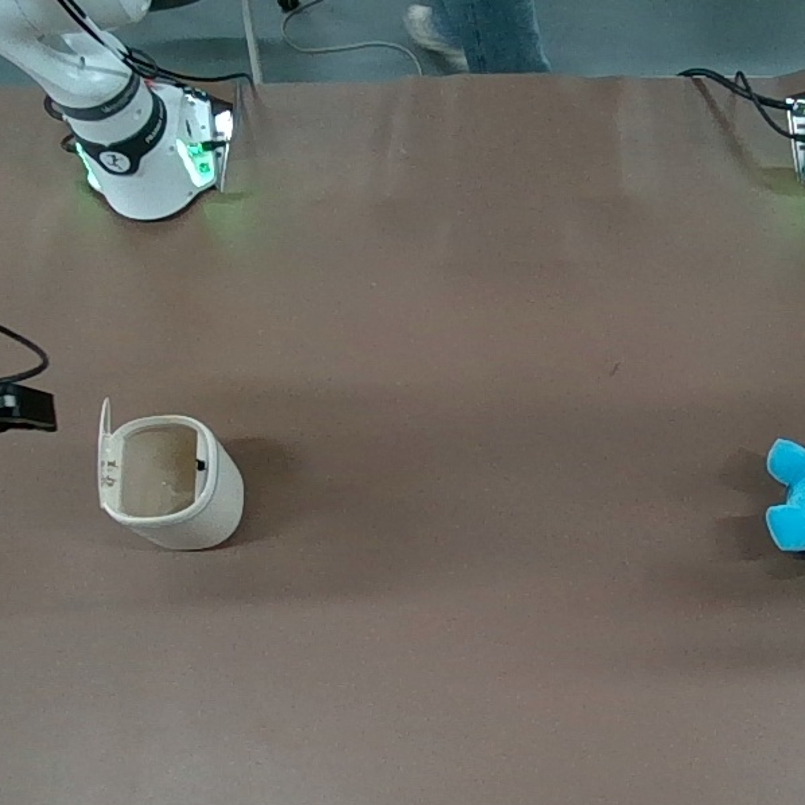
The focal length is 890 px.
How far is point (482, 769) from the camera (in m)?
1.020
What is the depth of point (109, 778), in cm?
102.1
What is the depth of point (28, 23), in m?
0.989
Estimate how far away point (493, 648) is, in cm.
106.6
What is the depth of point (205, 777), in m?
1.020
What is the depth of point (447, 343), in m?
1.213
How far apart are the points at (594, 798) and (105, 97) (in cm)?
102.5
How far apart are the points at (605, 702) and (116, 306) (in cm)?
85.8
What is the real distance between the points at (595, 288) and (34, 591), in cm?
83.1
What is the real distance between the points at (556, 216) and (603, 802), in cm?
79.6
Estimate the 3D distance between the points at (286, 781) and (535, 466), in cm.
48.3
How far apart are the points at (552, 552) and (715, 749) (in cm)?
29.8
